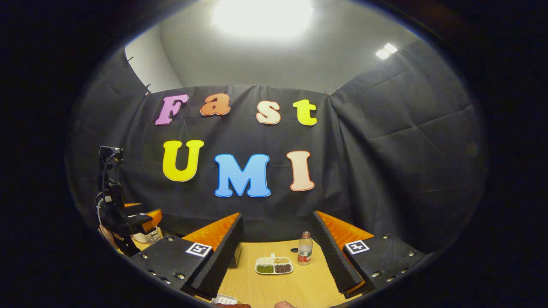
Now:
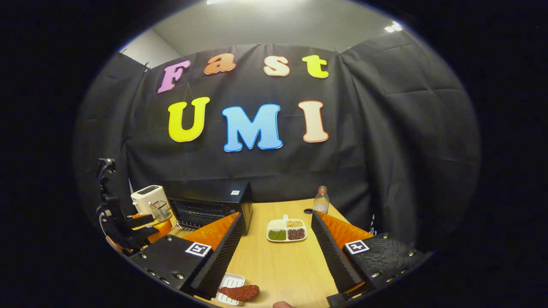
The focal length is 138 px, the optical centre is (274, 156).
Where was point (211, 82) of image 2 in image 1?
[206, 124]
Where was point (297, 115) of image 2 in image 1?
[285, 165]
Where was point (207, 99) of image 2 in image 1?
[201, 143]
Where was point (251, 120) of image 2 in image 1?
[242, 169]
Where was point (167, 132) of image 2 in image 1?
[161, 169]
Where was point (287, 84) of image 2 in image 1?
[277, 133]
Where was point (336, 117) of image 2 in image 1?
[322, 165]
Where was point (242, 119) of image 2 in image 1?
[233, 167]
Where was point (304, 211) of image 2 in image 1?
[290, 250]
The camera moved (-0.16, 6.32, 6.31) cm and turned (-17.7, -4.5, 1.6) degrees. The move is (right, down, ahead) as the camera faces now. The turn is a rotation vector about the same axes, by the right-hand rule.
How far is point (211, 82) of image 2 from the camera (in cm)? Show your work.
Match in image 1: (206, 124)
Lens distortion: too large to triangulate
Depth ≈ 70.1 cm
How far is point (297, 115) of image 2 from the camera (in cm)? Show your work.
Match in image 1: (285, 165)
Lens distortion: too large to triangulate
Depth ≈ 74.3 cm
